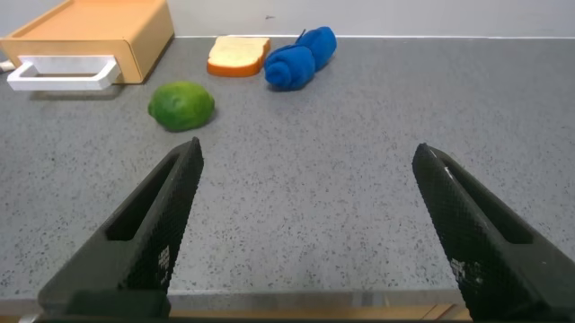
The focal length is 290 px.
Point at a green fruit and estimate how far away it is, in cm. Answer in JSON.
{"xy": [181, 107], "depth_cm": 34.9}
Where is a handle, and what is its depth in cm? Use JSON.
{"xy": [99, 65], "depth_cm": 43.2}
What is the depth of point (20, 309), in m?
0.233
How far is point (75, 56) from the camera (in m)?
0.424
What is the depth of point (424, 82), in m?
0.453
